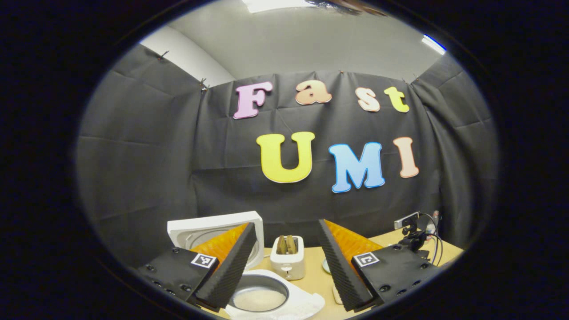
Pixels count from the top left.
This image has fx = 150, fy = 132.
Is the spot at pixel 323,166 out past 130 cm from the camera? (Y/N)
N
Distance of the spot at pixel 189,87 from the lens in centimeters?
81.4 cm
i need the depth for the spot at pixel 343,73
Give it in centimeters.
87.9 cm
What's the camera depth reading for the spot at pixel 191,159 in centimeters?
85.4 cm
